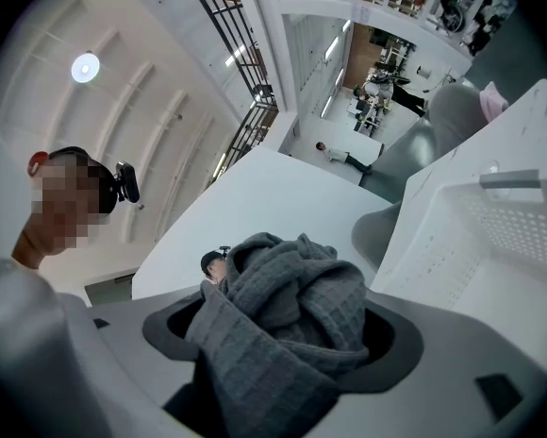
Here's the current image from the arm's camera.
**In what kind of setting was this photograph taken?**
The photograph was taken inside a large, brightly lit indoor workspace with white walls.

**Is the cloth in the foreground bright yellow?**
No, the cloth in the foreground is grey.

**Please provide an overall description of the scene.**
A crumpled, textured grey cloth is held by a dark gripper in the foreground, with a white perforated basket to the right. A person wearing a head-mounted device, whose face is pixelated, appears on the left. Other people and cluttered work areas are visible in the background of the bright interior.

**Compute the norm of the vector from the spot at [213, 113] to the grey garment at [282, 323].**
Approx. 6.18m

**Find the depth of the grey garment at [282, 323].**
Approx. 0.07m

**Compute the norm of the vector from the spot at [351, 119] to the spot at [158, 176].**
Approx. 6.88m

**Please give distance of the spot at [213, 146] from the spot at [233, 126].**
Approx. 1.08m

